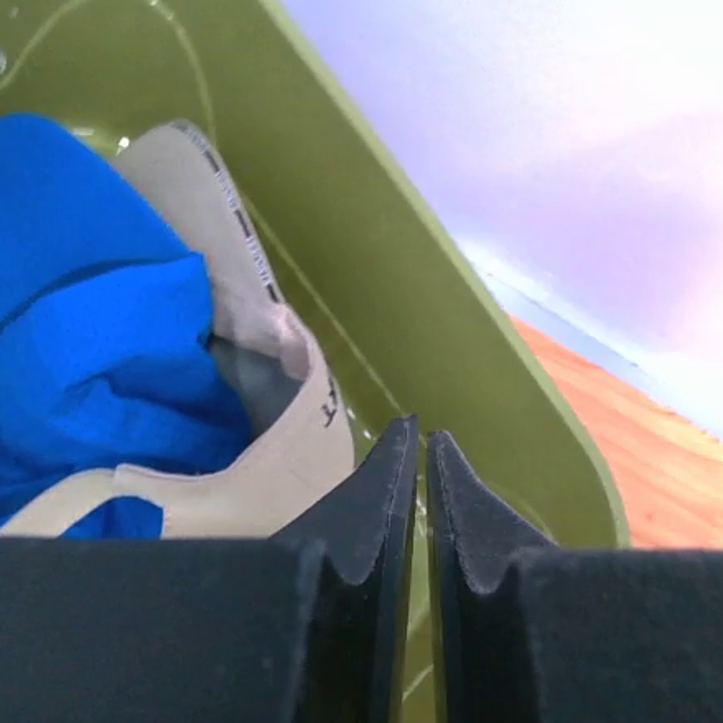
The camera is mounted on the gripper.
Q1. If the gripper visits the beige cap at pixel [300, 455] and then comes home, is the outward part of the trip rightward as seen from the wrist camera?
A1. No

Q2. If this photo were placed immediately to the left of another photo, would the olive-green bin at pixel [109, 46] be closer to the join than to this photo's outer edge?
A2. No

